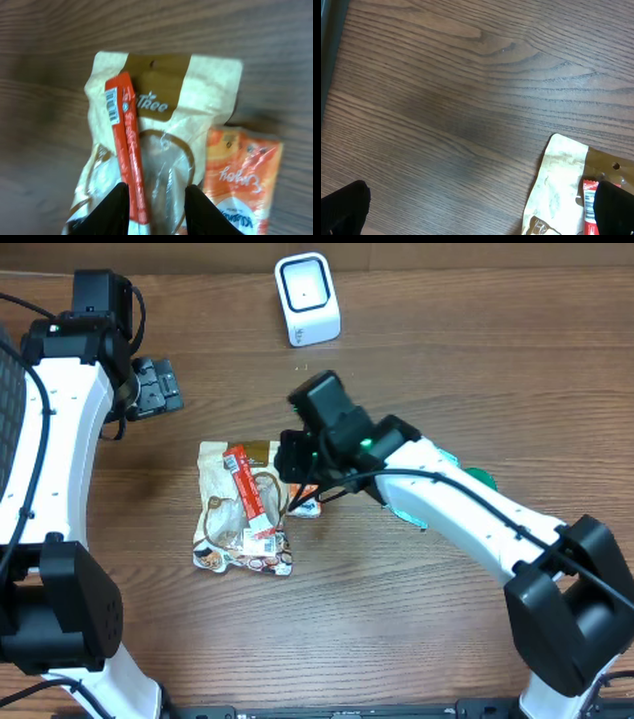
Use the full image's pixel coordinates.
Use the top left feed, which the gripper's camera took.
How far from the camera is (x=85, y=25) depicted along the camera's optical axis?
9.69 inches

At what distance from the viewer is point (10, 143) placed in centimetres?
34.0

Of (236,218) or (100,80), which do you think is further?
(100,80)

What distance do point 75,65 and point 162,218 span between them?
0.646ft

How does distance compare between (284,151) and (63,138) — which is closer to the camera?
(284,151)

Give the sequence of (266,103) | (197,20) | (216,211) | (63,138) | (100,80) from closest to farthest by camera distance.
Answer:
(216,211), (266,103), (197,20), (100,80), (63,138)

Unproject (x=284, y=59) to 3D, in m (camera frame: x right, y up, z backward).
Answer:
(0.095, 0.043, -0.154)

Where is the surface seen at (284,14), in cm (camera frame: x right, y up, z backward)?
(9.4, 7.6, -15.3)

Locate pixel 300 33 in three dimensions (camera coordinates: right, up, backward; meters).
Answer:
(0.103, 0.060, -0.149)

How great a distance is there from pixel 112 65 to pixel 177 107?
3.77 inches

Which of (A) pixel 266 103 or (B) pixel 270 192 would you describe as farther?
(A) pixel 266 103

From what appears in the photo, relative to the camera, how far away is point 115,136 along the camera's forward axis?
18.6cm

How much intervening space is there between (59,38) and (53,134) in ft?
0.41

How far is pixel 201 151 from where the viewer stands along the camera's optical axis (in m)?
0.18

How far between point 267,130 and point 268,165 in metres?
0.04

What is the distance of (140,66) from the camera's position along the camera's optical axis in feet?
0.68

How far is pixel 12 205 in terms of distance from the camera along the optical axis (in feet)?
1.15

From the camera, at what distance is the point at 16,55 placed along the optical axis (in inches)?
12.41

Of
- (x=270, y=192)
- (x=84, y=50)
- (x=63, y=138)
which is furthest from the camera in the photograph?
(x=63, y=138)

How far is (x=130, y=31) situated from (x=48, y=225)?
0.29 m

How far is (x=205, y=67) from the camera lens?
0.18 meters

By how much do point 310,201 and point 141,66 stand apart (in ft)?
0.58

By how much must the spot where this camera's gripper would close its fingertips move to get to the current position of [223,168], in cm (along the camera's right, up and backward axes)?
(4.7, -0.2, -5.5)

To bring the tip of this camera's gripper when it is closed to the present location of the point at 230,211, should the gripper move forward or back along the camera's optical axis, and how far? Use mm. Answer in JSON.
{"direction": "forward", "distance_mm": 54}

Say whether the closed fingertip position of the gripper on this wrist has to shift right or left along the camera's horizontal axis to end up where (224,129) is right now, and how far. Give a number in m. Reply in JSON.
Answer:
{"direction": "right", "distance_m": 0.049}

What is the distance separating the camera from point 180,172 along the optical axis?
0.19 meters

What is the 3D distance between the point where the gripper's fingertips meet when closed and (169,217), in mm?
100
